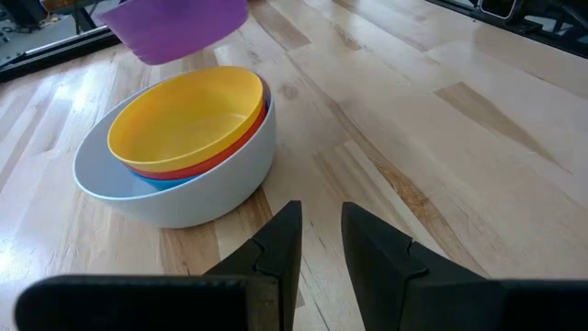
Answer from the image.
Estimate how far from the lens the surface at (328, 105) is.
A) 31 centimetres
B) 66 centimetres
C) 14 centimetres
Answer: A
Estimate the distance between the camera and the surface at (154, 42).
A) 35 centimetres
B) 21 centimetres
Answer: B
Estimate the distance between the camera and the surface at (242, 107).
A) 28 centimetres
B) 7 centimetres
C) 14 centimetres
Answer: A
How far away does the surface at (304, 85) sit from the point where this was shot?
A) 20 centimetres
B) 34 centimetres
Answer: B
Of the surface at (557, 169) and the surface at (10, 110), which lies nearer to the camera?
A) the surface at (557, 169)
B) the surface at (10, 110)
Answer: A
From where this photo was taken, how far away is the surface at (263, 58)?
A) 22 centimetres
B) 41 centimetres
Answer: B
